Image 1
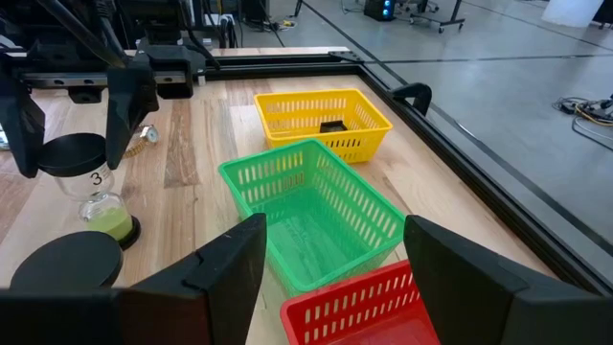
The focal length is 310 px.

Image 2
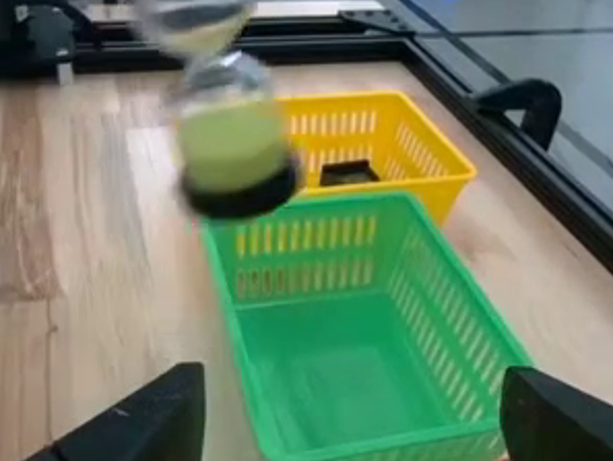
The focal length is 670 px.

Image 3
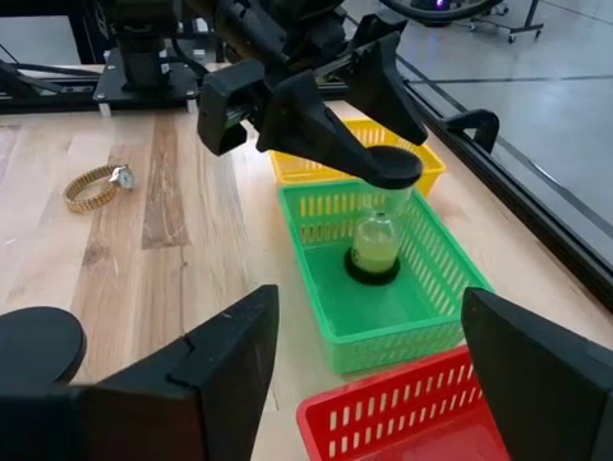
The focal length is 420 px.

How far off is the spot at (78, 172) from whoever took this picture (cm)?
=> 44
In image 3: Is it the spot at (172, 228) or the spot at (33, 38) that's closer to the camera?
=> spot at (172, 228)
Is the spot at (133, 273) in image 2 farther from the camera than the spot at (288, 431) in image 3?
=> yes
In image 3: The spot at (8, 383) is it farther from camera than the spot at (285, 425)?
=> no
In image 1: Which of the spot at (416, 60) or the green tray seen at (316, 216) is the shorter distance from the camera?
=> green tray seen at (316, 216)
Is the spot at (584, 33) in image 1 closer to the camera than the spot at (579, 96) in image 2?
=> no
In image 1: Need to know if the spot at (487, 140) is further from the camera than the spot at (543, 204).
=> yes
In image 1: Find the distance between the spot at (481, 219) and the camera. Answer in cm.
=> 34
